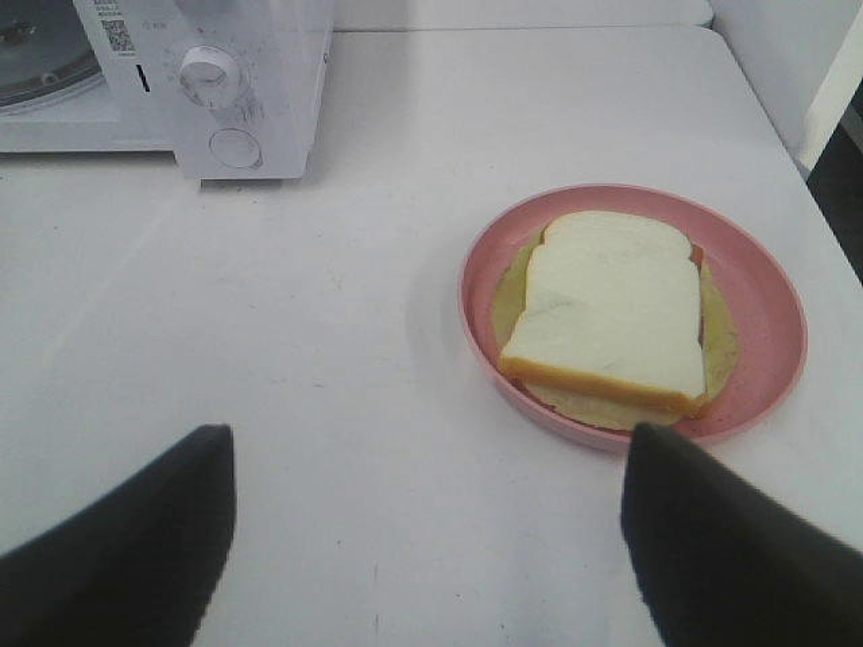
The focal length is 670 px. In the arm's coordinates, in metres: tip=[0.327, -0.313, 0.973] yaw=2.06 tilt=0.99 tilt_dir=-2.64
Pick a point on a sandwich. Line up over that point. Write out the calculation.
Sandwich: at (615, 309)
Spot straight below the gripper: below the image
Offset right in the image ≈ 0.108 m
Offset up in the image ≈ 0.177 m
Image right, in the arm's axes = (cos(yaw), sin(yaw)) = (cos(2.06), sin(2.06)) = (-0.470, 0.883)
Image up, in the arm's axes = (-sin(yaw), cos(yaw)) = (-0.883, -0.470)
Move = offset right × image right + offset up × image up = 0.108 × (-0.470, 0.883) + 0.177 × (-0.883, -0.470) = (-0.207, 0.012) m
Target = tip + move = (0.327, -0.313) + (-0.207, 0.012) = (0.120, -0.301) m
Distance to move = √((-0.207)² + 0.012²) = 0.207 m
Lined up already (within 0.02 m)? 0.207 ≥ 0.02, so no
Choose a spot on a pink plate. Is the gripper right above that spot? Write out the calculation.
Pink plate: at (776, 289)
Spot straight below the gripper: below the image
Offset right in the image ≈ 0.222 m
Offset up in the image ≈ 0.210 m
Image right, in the arm's axes = (cos(yaw), sin(yaw)) = (cos(2.06), sin(2.06)) = (-0.470, 0.883)
Image up, in the arm's axes = (-sin(yaw), cos(yaw)) = (-0.883, -0.470)
Move = offset right × image right + offset up × image up = 0.222 × (-0.470, 0.883) + 0.210 × (-0.883, -0.470) = (-0.290, 0.097) m
Target = tip + move = (0.327, -0.313) + (-0.290, 0.097) = (0.037, -0.216) m
Distance to move = √((-0.290)² + 0.097²) = 0.306 m
Lined up (within 0.02 m)? 0.306 ≥ 0.02, so no
